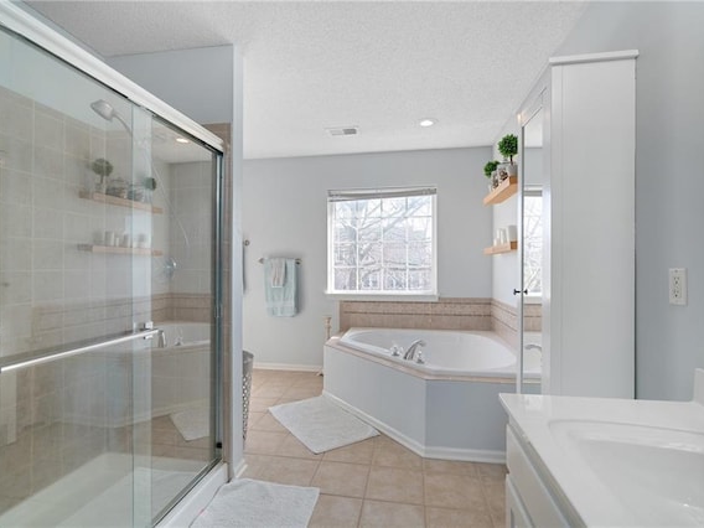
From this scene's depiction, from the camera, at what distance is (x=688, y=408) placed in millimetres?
954

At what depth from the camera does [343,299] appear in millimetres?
4023

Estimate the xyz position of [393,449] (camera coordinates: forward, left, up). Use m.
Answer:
(2.39, -0.27, -1.19)

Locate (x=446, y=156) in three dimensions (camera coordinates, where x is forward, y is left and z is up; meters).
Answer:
(3.84, -0.98, 1.11)

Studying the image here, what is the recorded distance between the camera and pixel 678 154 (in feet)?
3.70

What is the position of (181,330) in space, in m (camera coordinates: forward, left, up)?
(1.86, 0.85, -0.33)

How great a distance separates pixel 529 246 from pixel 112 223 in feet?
6.20

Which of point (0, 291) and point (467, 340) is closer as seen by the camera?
point (0, 291)

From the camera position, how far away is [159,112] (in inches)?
64.6

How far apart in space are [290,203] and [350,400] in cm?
223

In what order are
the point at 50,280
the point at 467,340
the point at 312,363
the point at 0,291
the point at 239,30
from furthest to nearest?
1. the point at 312,363
2. the point at 467,340
3. the point at 239,30
4. the point at 50,280
5. the point at 0,291

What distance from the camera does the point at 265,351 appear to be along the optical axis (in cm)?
423

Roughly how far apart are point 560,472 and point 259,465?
199 cm

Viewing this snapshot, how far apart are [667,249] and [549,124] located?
1.94ft

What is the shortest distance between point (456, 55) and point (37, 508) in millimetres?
2880

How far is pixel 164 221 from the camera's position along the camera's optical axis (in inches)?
69.5

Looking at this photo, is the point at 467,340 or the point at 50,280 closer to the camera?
the point at 50,280

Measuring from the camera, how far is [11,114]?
50.2 inches

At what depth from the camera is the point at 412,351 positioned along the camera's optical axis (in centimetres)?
292

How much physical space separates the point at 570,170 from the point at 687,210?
37cm

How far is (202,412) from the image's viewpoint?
1965 millimetres

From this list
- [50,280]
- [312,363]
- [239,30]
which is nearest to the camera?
[50,280]

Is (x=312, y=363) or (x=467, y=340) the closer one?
(x=467, y=340)
